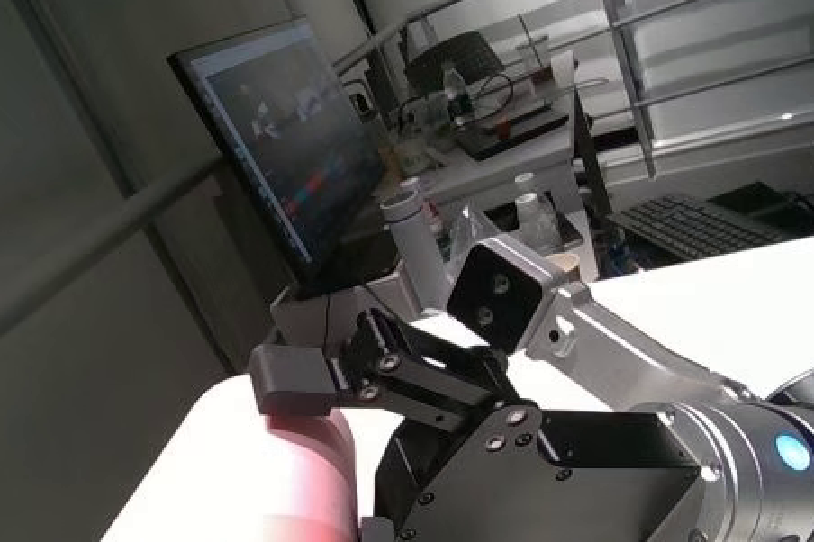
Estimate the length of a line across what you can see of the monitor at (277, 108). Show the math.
True span: about 35.7 cm
Endpoints: (235, 37), (346, 226)
Span in the image = sqrt((346 - 235)^2 + (226 - 37)^2) = 219 px
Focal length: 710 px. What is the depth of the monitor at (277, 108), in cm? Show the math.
Distance from the camera = focal length * true span / span in the image = 710 * 35.7 / 219 = 115.7 cm
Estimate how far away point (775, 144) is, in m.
2.640
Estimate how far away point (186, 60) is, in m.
0.940
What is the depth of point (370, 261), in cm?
128.6
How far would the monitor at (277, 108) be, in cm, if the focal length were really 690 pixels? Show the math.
Distance from the camera = focal length * true span / span in the image = 690 * 35.7 / 219 = 112.5 cm
